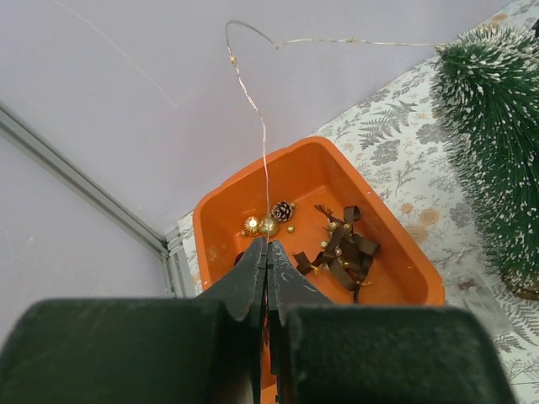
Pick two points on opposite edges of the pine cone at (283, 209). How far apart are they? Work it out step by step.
Physical span: about 3.8 cm
Opposite edges: (278, 220), (287, 202)
Apparent span = sqrt((287 - 278)^2 + (220 - 202)^2) = 20 px
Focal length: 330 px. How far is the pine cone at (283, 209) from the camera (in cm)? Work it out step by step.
Depth = focal length * physical span / apparent span = 330 * 3.8 / 20 = 62.7 cm
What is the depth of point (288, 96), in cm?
69.7
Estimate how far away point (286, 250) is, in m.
0.591
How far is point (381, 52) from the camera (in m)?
0.716
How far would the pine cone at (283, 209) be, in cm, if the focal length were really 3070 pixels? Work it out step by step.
Depth = focal length * physical span / apparent span = 3070 * 3.8 / 20 = 583.3 cm
